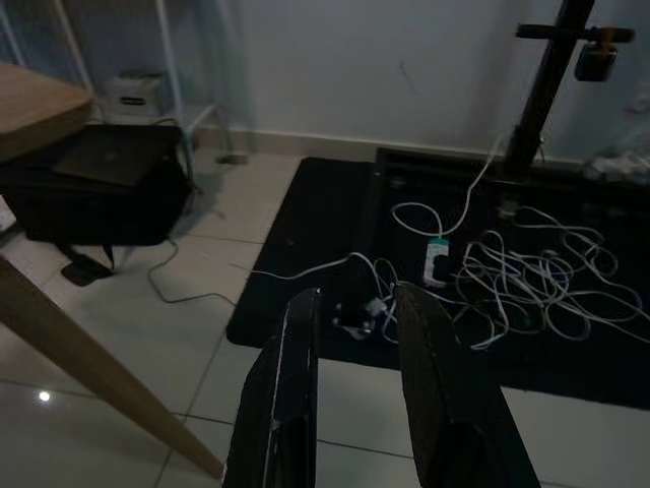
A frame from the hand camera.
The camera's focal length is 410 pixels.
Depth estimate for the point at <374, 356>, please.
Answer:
I'd estimate 0.920 m.
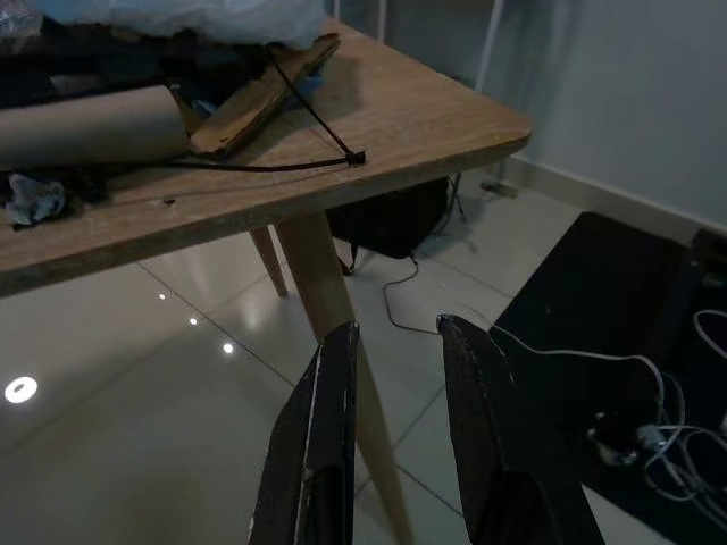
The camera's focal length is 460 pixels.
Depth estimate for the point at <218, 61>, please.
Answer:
I'd estimate 0.289 m.
